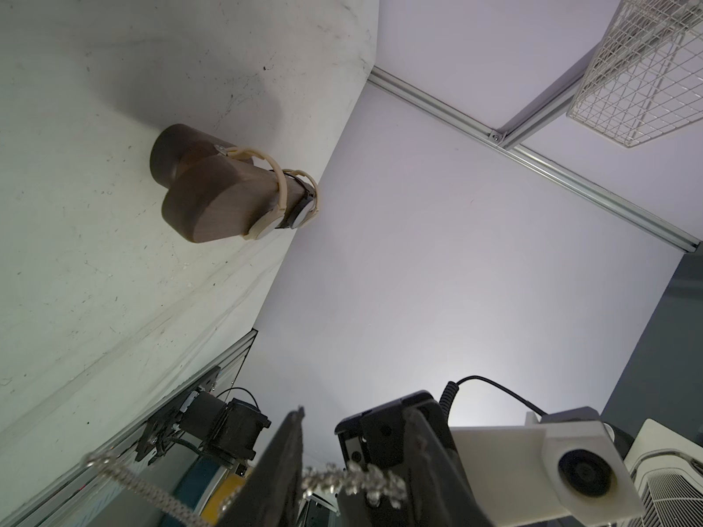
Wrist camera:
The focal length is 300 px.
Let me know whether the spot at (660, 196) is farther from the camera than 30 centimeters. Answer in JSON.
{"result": true}
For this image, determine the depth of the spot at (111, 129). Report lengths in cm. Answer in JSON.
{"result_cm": 18.1}
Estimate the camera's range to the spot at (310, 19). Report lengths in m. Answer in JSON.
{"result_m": 0.343}
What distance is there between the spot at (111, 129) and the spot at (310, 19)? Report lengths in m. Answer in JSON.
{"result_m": 0.268}
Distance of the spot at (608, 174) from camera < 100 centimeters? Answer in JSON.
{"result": true}
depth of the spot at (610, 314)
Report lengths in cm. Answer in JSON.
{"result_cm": 78.9}
